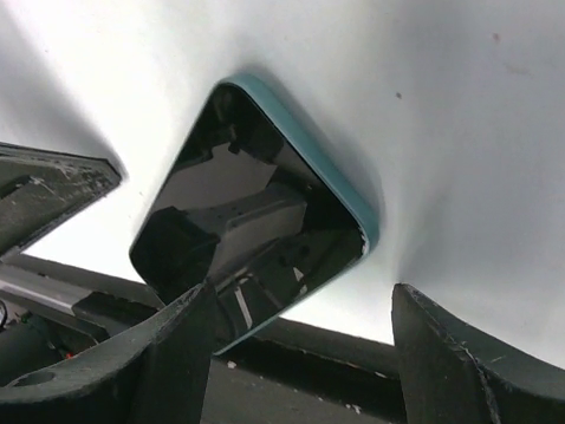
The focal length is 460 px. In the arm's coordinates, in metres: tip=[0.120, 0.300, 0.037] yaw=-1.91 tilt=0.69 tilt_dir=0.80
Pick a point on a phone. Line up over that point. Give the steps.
Phone: pixel (253, 214)
Going straight down, the gripper lands at: (323, 278)
Gap right in the image ≈ -0.029 m
Gap up in the image ≈ 0.015 m
Image right, in the arm's axes = (cos(yaw), sin(yaw)) = (cos(-1.91), sin(-1.91)) = (-0.333, -0.943)
Image up, in the arm's axes = (-sin(yaw), cos(yaw)) = (0.943, -0.333)
Move = gap right * image right + gap up * image up = -0.029 * (-0.333, -0.943) + 0.015 * (0.943, -0.333) = (0.024, 0.022) m
Target = tip + move = (0.120, 0.300) + (0.024, 0.022) = (0.144, 0.322) m
Length of the move = sqrt(0.024^2 + 0.022^2) = 0.033 m
Lined up before the move (within 0.02 m)? 0.033 >= 0.02, so no
